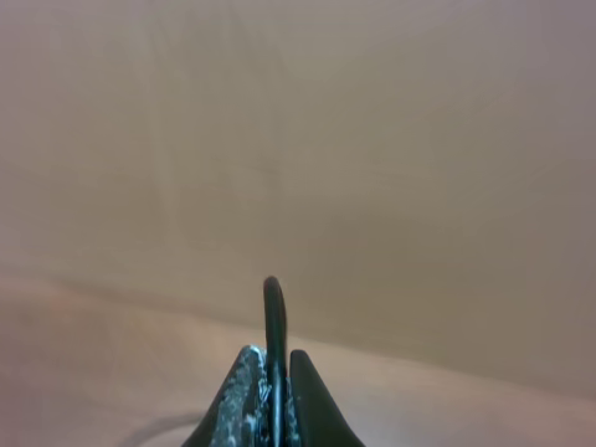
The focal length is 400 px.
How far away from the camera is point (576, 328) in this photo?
20.65 inches

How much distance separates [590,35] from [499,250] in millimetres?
232

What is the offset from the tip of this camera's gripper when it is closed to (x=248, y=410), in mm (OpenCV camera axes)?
(-4, -4, -30)

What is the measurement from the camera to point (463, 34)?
1.055ft

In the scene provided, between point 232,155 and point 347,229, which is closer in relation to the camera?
point 232,155

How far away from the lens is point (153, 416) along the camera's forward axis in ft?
1.681

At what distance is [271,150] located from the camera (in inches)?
16.98

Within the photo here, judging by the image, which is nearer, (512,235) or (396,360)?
(512,235)

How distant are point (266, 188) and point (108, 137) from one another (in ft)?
0.635

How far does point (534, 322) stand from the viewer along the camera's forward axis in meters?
0.532

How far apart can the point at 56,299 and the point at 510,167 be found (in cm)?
66.1

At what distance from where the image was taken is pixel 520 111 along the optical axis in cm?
35.4

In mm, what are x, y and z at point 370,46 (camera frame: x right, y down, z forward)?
(61, -150, 341)

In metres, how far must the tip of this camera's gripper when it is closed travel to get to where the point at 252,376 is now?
0.020

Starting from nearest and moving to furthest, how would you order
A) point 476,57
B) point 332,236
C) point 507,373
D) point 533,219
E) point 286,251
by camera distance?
point 476,57, point 533,219, point 332,236, point 286,251, point 507,373

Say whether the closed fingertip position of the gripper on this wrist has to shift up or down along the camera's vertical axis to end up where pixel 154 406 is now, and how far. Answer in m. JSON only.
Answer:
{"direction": "down", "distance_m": 0.206}

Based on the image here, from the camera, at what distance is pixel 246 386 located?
7.1cm

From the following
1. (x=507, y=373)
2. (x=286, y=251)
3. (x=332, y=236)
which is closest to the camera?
(x=332, y=236)

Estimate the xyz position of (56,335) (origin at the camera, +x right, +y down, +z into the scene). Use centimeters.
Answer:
(-36.0, 16.8, 58.5)

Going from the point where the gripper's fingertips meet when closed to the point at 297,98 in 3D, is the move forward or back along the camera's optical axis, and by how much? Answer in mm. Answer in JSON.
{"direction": "forward", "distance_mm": 290}

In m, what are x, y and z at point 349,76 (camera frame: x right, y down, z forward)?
(0.046, -0.132, 0.361)

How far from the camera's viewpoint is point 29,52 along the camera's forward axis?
40.3cm

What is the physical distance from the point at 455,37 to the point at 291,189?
0.221m

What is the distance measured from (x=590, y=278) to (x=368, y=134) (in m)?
0.311

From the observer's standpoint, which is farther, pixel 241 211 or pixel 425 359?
pixel 425 359

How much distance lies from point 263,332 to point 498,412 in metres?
0.338

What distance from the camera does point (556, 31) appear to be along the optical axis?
30.9 centimetres
